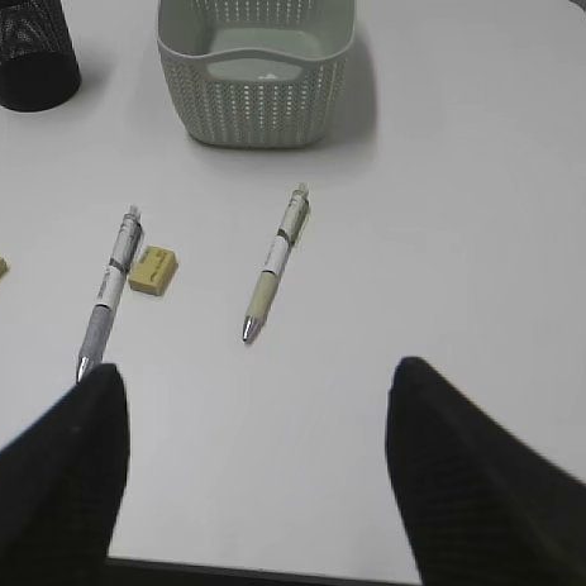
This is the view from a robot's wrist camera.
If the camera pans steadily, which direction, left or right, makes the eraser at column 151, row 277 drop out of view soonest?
right

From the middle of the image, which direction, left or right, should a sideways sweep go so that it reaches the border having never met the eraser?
right

